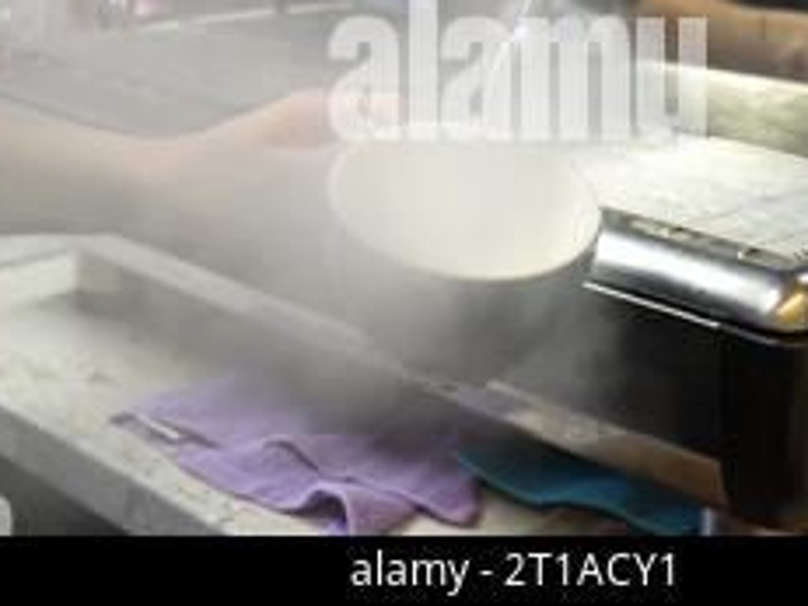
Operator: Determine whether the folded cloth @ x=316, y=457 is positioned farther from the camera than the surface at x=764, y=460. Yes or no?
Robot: yes
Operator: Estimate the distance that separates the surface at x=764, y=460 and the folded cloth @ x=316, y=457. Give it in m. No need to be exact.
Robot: 0.25 m
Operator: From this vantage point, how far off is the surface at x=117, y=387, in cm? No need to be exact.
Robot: 115 cm
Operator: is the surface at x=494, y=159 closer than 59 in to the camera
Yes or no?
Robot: yes
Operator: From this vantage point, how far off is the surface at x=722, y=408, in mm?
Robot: 902 mm
